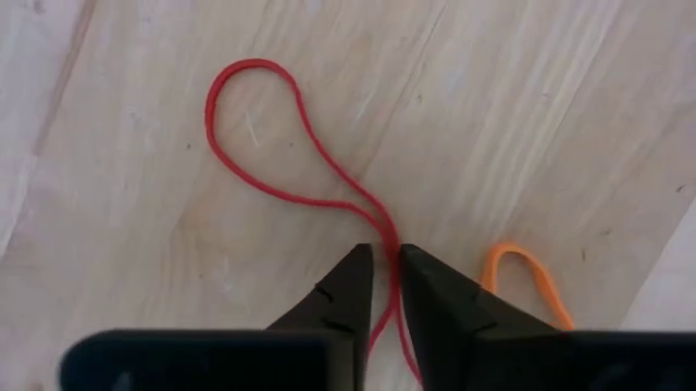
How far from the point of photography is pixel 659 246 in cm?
10.9

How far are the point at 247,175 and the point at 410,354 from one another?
7.7cm

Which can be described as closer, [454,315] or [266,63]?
[454,315]

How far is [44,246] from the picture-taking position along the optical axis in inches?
4.32

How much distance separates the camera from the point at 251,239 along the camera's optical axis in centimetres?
10.9

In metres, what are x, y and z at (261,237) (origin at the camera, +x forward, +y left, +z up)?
(0.109, 0.027, -0.013)

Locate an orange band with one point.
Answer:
(524, 276)

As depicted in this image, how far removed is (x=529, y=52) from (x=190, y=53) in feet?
0.326

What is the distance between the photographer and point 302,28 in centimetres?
10.2

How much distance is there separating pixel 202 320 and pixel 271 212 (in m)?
0.042

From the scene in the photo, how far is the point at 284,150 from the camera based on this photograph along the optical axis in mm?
106

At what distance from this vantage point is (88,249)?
110mm

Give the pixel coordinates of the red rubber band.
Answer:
(288, 153)

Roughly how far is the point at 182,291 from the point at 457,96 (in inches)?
4.12

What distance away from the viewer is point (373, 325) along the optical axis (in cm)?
11.3

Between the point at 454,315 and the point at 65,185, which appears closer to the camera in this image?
the point at 454,315

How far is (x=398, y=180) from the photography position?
10.7 cm

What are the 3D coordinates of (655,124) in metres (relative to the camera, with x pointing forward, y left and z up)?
(0.104, -0.092, 0.022)

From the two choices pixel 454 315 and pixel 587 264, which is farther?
pixel 587 264
